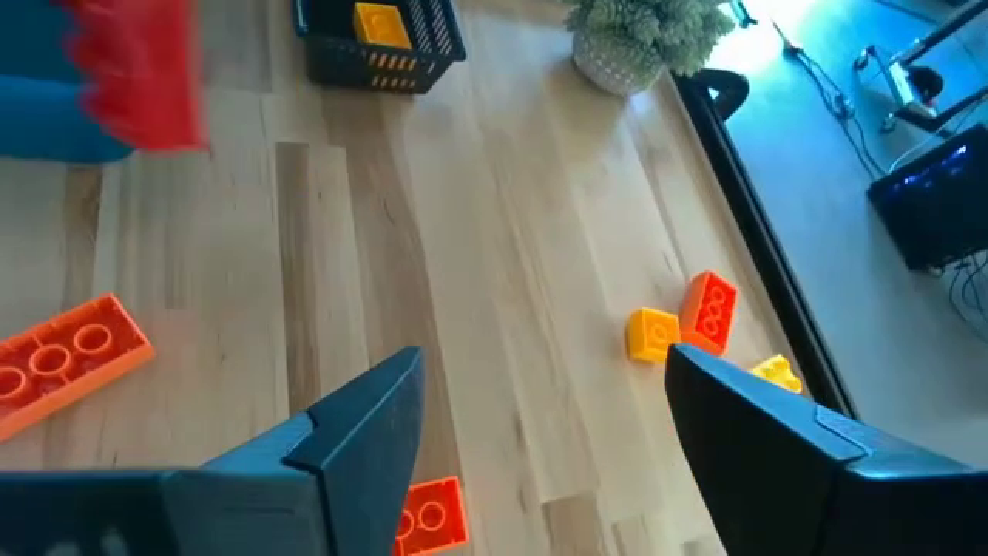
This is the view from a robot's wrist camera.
Prompt: Panning which way, left or right, would carry the orange block near (81, 349) out of view before it ever reaches the centre? Return JSON.
Response: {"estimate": "right"}

Prompt: Would a block dropped immediately to the image-left of the orange block near (81, 349) crowd the space between the orange block near (81, 349) and the red block near (434, 532)? Return JSON.
Response: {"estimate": "no"}

